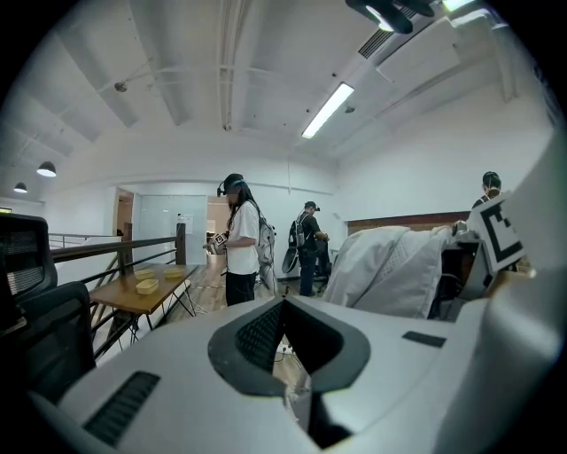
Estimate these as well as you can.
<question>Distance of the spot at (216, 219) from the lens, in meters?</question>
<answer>Somewhere near 3.866 m.</answer>
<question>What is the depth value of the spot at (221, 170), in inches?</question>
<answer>The depth is 99.5 in.</answer>
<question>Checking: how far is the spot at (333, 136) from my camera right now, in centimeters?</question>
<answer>About 251.1 cm from the camera.</answer>
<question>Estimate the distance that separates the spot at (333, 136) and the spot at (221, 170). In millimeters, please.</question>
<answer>My estimate is 2559 mm.</answer>
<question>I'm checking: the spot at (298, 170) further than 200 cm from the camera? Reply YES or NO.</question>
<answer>YES</answer>
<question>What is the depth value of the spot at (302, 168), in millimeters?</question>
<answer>That's 3023 mm.</answer>
